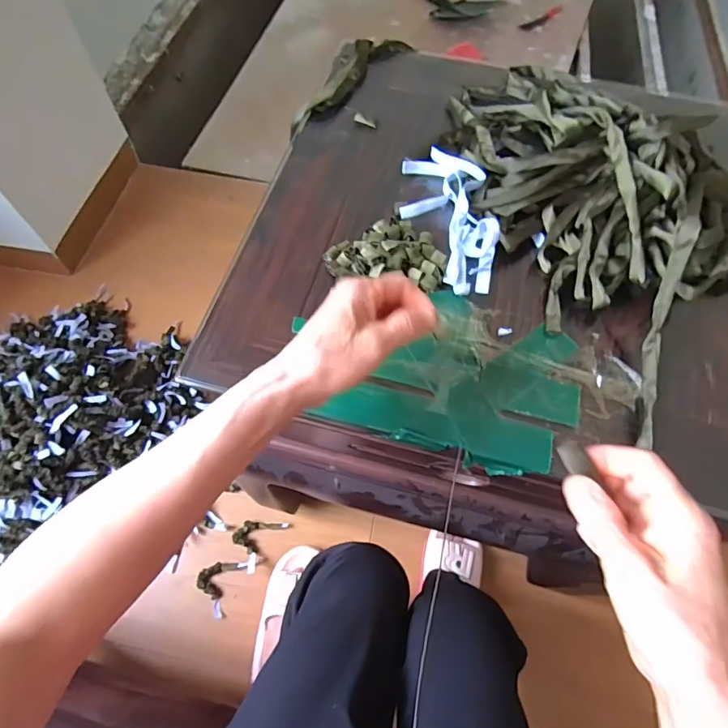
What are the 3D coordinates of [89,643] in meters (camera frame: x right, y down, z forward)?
(-0.157, 0.160, 0.265)

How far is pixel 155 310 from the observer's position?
1.146 meters

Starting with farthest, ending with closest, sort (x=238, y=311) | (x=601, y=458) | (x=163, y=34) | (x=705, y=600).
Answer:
(x=163, y=34) > (x=238, y=311) > (x=601, y=458) > (x=705, y=600)

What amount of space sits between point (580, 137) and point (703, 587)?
1.389 feet

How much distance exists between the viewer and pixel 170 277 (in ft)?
3.827

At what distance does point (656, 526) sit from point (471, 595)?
0.282 meters

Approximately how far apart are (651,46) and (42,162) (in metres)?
2.008

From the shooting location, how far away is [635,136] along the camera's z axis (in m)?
0.450

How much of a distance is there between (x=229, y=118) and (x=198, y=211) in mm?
452

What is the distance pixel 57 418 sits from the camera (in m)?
0.832

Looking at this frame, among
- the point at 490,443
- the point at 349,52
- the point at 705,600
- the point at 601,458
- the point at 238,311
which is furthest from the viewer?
the point at 349,52

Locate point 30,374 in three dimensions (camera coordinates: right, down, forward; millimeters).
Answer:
(-612, 20, 848)

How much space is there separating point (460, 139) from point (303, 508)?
723mm

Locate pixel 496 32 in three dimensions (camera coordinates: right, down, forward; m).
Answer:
(0.474, -1.183, 1.652)

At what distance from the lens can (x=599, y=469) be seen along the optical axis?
28.7 cm

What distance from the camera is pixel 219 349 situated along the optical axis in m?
0.441

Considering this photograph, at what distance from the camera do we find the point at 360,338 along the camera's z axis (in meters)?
0.300

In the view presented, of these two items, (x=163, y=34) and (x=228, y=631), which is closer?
(x=228, y=631)

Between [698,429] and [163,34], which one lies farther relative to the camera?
[163,34]

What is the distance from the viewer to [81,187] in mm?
1145

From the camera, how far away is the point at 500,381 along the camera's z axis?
423 millimetres

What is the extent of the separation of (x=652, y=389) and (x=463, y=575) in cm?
56.2

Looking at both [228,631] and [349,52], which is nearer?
[349,52]
